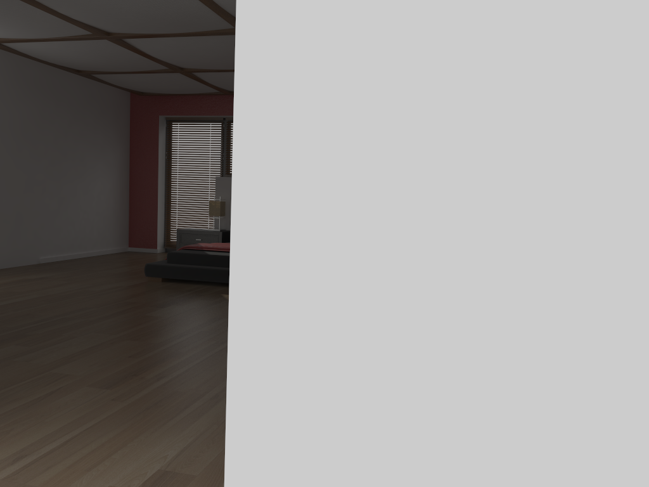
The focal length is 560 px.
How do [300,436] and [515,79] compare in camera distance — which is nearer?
[515,79]

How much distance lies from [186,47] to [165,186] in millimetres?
3730

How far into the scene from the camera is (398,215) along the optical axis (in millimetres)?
1380

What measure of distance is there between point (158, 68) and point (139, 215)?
9.36ft

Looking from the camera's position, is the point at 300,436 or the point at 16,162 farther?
the point at 16,162

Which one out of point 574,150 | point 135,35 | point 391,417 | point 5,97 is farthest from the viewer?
point 5,97

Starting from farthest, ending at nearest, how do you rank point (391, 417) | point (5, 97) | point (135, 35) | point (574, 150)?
point (5, 97) → point (135, 35) → point (391, 417) → point (574, 150)

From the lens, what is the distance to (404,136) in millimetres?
1363

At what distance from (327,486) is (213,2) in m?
3.74

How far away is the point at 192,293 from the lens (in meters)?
5.28

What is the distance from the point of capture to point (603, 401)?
1293mm

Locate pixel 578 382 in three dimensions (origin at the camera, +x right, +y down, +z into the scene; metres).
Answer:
(0.59, 0.32, 1.30)

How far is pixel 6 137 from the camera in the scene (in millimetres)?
6376

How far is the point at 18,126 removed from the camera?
21.4 ft

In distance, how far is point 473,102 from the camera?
1.32 meters

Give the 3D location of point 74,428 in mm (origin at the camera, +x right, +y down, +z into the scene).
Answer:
(-982, 726, 2208)

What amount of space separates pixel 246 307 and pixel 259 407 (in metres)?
0.27

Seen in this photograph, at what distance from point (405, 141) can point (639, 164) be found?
0.52 m

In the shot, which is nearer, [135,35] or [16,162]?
[135,35]

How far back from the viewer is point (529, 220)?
1.31m

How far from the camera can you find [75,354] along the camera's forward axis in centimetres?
319

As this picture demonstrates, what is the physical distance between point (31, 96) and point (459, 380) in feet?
22.6

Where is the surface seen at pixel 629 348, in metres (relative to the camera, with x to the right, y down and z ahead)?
(0.69, 0.24, 1.27)
